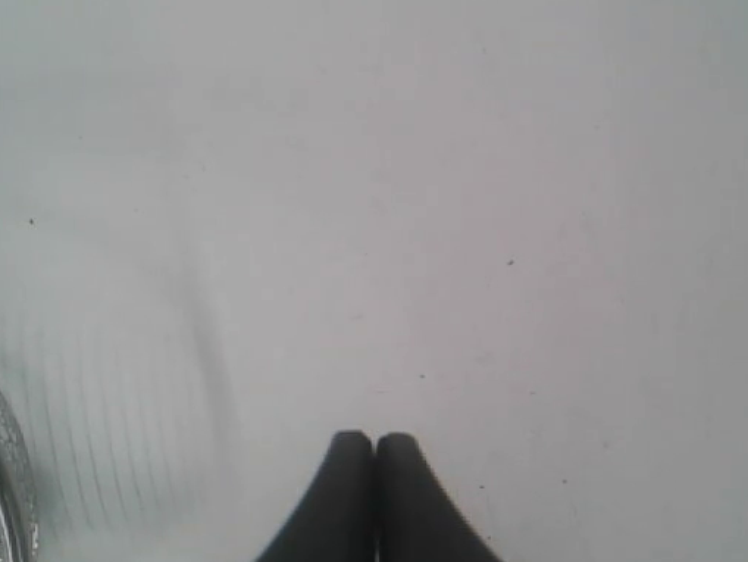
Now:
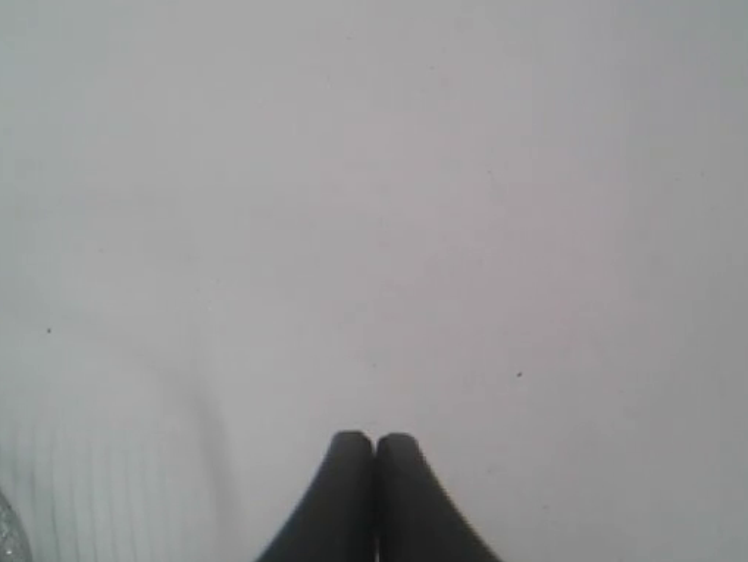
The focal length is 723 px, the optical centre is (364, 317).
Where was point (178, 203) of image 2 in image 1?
[163, 89]
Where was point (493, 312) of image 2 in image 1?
[487, 206]
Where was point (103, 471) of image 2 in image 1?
[95, 365]
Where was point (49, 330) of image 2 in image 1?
[34, 222]
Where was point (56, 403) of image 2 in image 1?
[45, 297]
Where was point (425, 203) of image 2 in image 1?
[421, 90]
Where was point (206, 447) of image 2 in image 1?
[198, 342]
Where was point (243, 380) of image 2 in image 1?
[233, 274]
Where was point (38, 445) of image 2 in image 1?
[29, 338]
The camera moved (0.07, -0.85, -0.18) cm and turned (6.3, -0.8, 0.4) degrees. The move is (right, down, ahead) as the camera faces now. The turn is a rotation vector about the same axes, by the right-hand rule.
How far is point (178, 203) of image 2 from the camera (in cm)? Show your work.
In image 1: (163, 89)
Lens distortion: small
With the camera's turn undone = (163, 89) rotated by (-6.3, 0.8, -0.4) degrees = (178, 176)
Shift in y = 176 - 203 = -27 px
Pixels from centre = 176 - 317 = -141 px
Depth = (focal length * move down - pixels from centre * move ahead) / shift = (723 * (-0.85) - (-141) * (-0.18)) / (-27) = (-614.55 - 25.38) / (-27) = -639.93 / (-27) = 23.7 cm
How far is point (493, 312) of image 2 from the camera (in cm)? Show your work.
In image 1: (487, 206)
Lens distortion: small
With the camera's turn undone = (487, 206) rotated by (-6.3, 0.8, -0.4) degrees = (496, 285)
Shift in y = 285 - 312 = -27 px
Pixels from centre = 285 - 317 = -32 px
Depth = (focal length * move down - pixels from centre * move ahead) / shift = (723 * (-0.85) - (-32) * (-0.18)) / (-27) = (-614.55 - 5.76) / (-27) = -620.31 / (-27) = 23.0 cm
